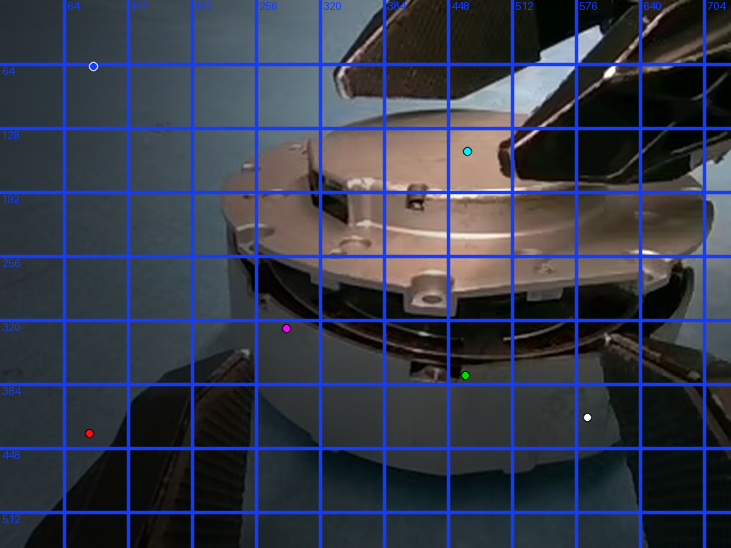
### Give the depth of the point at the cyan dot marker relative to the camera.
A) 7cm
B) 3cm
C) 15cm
C) 15cm

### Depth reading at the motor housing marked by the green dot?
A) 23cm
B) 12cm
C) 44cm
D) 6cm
B) 12cm

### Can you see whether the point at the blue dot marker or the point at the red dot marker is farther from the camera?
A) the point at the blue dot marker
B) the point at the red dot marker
A) the point at the blue dot marker

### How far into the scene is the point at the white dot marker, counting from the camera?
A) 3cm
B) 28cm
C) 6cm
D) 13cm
D) 13cm

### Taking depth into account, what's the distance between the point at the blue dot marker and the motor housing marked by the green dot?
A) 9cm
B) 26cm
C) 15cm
B) 26cm

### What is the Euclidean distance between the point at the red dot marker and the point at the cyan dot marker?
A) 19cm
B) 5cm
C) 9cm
C) 9cm

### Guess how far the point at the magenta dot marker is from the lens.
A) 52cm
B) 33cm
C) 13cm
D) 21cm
C) 13cm

